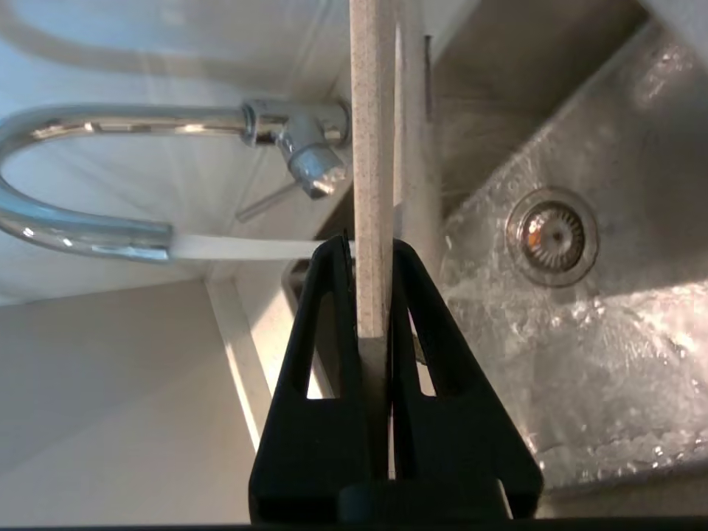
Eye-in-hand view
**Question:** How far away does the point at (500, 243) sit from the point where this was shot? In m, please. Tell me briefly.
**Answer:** Looks like 0.62 m.

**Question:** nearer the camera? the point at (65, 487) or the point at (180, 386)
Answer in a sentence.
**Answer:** The point at (65, 487) is the nearer one.

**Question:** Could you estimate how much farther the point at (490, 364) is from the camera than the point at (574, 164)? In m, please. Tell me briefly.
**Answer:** Around 0.12 m deeper.

